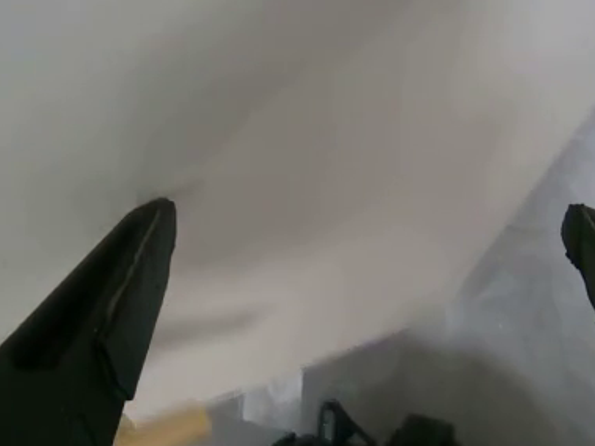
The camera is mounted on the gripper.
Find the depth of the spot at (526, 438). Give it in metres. about 0.614m
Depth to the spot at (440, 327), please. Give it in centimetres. about 67.7cm
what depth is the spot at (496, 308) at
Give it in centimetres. about 64.9cm
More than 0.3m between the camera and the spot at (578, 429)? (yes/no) yes
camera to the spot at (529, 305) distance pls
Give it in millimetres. about 627mm
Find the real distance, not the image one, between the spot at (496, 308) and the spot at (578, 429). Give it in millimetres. about 169mm
